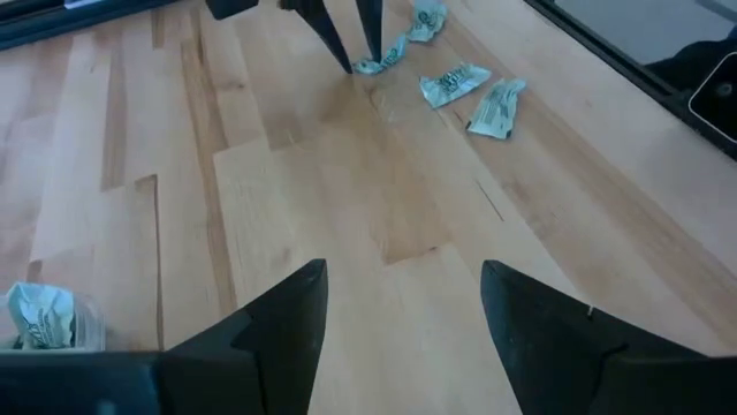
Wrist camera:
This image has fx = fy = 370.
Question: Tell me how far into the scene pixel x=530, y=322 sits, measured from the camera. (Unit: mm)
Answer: Maybe 79 mm.

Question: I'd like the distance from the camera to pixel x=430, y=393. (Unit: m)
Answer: The depth is 0.178 m.

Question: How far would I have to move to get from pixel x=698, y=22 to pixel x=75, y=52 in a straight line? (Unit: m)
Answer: I get 0.595 m.

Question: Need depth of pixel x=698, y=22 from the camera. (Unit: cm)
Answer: It's about 30.7 cm away.

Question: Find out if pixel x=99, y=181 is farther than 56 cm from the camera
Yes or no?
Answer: no

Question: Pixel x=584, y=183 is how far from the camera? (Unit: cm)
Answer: 23.5 cm, roughly.

